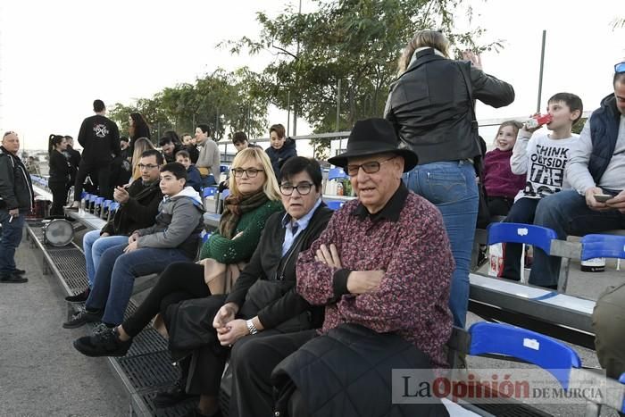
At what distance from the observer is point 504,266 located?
3.79 meters

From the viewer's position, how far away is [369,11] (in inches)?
489

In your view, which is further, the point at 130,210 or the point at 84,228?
the point at 84,228

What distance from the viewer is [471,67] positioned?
8.84 feet

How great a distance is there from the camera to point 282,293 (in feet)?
8.14

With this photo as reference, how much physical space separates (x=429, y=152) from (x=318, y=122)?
9583 mm

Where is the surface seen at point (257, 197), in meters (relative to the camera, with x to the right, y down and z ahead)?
(-0.35, -0.07, 3.20)

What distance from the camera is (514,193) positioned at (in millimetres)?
4328

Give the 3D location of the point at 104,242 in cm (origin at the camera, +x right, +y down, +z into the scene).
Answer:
(-182, 30, 436)

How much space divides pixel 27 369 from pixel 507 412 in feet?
10.5

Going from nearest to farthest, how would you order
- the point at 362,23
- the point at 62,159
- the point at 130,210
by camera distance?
the point at 130,210 < the point at 62,159 < the point at 362,23

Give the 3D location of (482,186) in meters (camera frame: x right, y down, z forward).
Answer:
(1.41, -0.19, 4.11)

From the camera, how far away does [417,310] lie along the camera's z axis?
1.76 meters

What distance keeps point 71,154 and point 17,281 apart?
5.73m

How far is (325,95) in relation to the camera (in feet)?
42.1

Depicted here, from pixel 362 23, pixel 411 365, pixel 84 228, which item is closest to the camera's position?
pixel 411 365

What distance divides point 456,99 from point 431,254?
1.19 meters

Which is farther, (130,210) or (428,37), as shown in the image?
(130,210)

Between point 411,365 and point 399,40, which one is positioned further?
point 399,40

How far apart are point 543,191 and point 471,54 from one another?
4.62 ft

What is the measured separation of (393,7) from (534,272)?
10.1 meters

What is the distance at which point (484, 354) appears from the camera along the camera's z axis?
1.91 m

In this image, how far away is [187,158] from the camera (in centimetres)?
692
